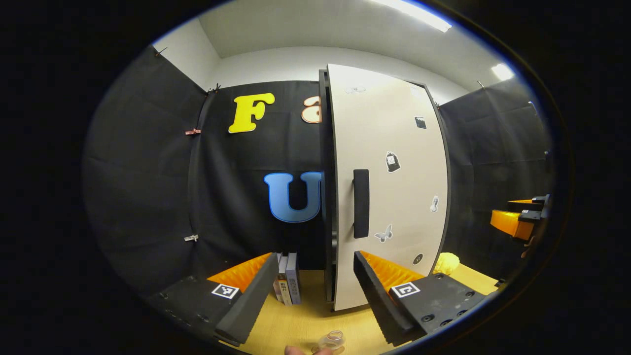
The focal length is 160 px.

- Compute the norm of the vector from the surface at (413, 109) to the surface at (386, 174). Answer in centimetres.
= 26.1
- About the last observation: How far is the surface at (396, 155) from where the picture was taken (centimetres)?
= 34.9
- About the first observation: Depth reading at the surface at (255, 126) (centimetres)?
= 81.4
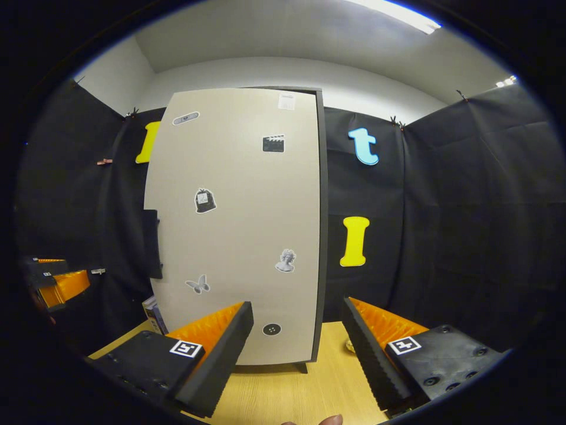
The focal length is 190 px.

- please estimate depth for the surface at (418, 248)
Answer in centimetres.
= 75.7
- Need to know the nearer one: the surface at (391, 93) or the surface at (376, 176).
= surface at (376, 176)
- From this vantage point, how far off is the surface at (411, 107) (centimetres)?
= 108.3
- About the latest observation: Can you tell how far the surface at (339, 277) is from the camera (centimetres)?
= 90.1
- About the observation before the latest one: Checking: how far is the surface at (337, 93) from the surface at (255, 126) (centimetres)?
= 62.2
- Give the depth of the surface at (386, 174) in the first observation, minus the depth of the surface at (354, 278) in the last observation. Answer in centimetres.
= -55.5
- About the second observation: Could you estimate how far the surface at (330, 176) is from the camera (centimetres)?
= 90.7
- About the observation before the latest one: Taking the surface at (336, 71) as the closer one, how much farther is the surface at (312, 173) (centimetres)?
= 45.8
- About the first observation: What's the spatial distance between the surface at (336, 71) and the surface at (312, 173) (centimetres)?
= 56.1
